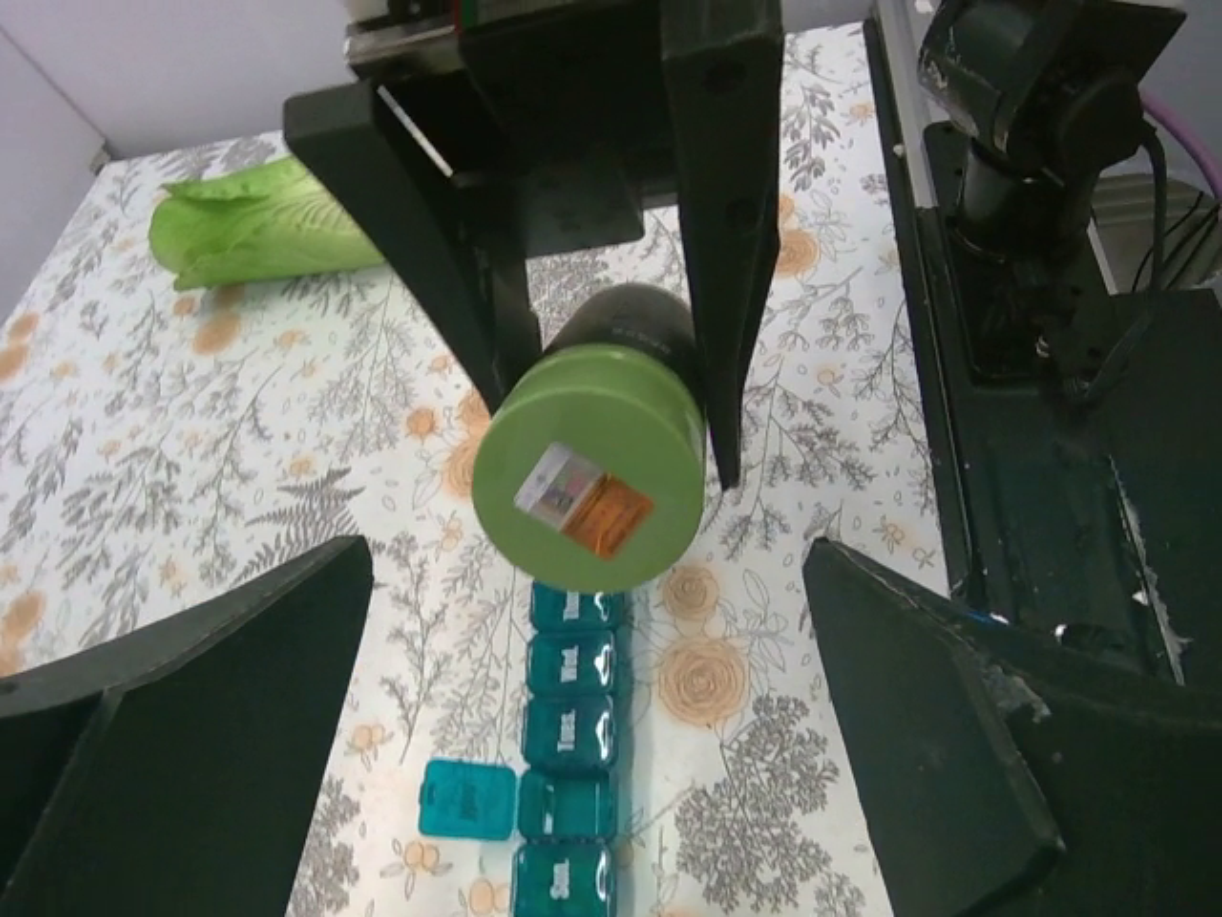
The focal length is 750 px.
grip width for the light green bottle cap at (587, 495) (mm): 47
